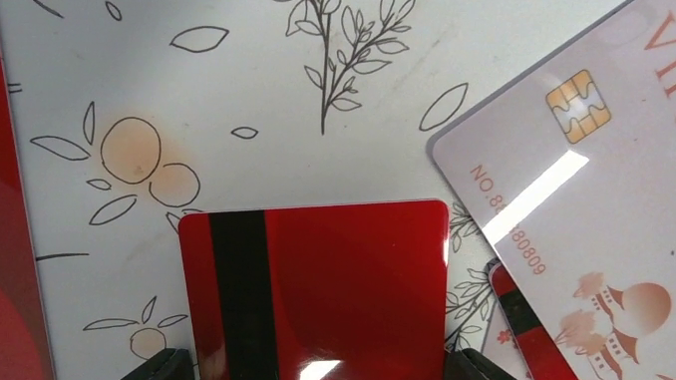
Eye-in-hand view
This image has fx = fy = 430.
Q1. If the picture were mirrored vertically, on which side of the white VIP card @ [585, 163] would the red credit card @ [315, 281] show up, right or left?
A1. left

Q2. Would the white VIP card @ [585, 163] have a smaller row number than the red credit card @ [315, 281] in an image array where row 0 is the top?
A2. yes

